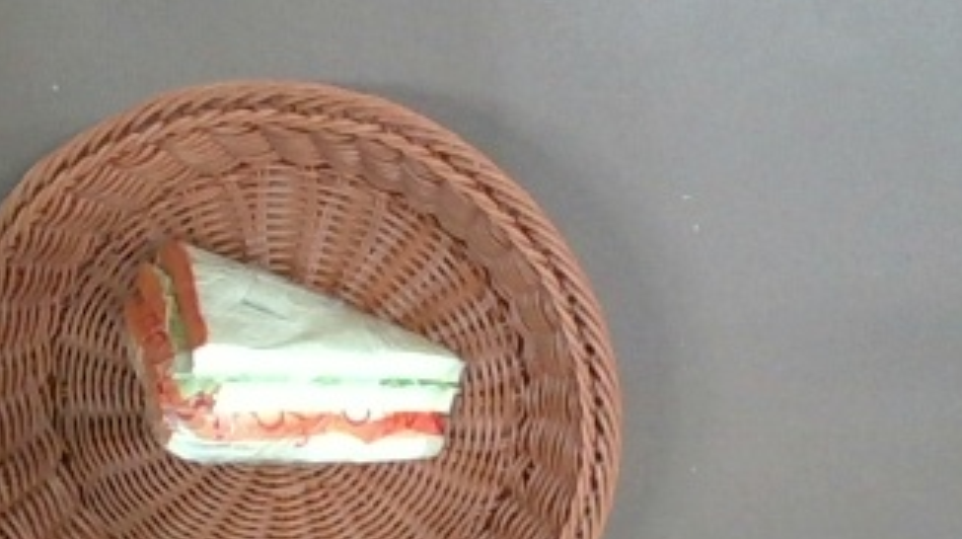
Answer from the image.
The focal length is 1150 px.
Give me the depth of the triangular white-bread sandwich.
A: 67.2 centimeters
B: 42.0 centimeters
B: 42.0 centimeters
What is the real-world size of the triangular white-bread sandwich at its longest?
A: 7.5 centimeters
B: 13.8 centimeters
B: 13.8 centimeters
